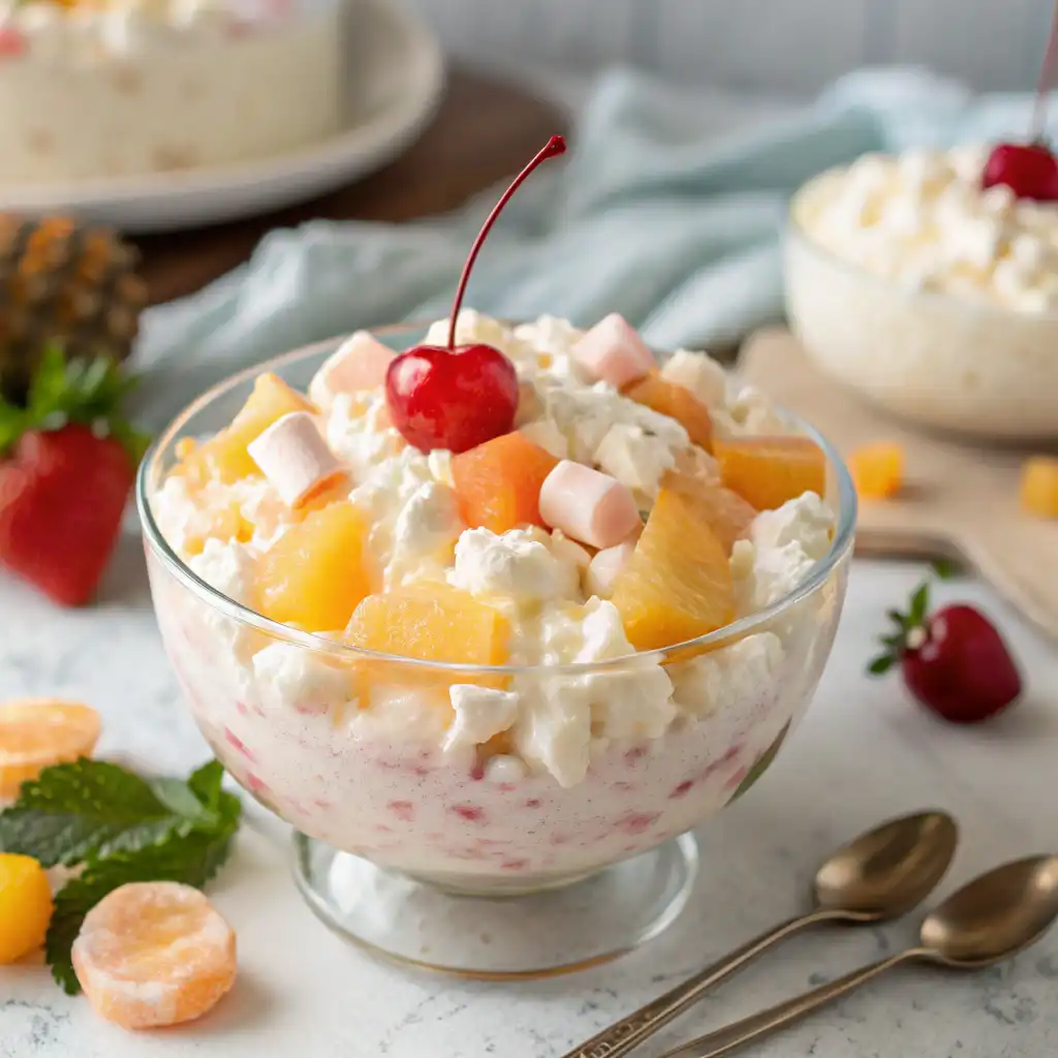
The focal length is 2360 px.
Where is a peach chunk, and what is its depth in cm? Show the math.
Pixel: (674, 577)
Edges: (663, 645), (687, 496)
Span in pixels = √((687 - 663)² + (645 - 496)²) = 151 px
Physical span ≈ 2.4 cm
Depth = focal length × physical span / span in pixels = 2360 × 2.4 / 151 = 37.5 cm
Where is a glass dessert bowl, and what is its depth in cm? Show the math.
Pixel: (492, 737)
Edges: (164, 642), (773, 757)
Span in pixels = √((773 - 164)² + (757 - 642)²) = 620 px
Physical span ≈ 10.1 cm
Depth = focal length × physical span / span in pixels = 2360 × 10.1 / 620 = 38.4 cm
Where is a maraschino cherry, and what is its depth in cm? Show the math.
Pixel: (458, 372)
Edges: (427, 450), (556, 135)
Span in pixels = √((556 - 427)² + (450 - 135)²) = 340 px
Physical span ≈ 5.8 cm
Depth = focal length × physical span / span in pixels = 2360 × 5.8 / 340 = 40.3 cm
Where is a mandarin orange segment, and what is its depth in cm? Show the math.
Pixel: (153, 956)
Edges: (73, 962), (234, 950)
Span in pixels = √((234 - 73)² + (962 - 950)²) = 161 px
Physical span ≈ 2.7 cm
Depth = focal length × physical span / span in pixels = 2360 × 2.7 / 161 = 39.6 cm
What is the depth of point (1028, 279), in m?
0.56
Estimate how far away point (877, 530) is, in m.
0.55
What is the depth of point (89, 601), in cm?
53.2
